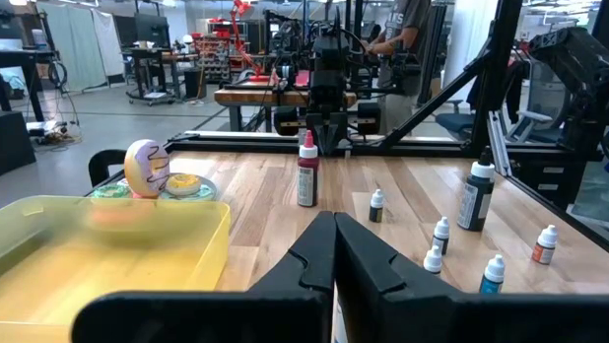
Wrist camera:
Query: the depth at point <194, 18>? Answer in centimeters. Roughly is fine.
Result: 378 cm
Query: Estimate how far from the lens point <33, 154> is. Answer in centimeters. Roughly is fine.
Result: 255 cm
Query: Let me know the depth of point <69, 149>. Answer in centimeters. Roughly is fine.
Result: 263 cm
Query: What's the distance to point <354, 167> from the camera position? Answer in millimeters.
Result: 591 mm
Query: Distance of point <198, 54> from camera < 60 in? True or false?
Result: False
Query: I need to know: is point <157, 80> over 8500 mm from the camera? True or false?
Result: False
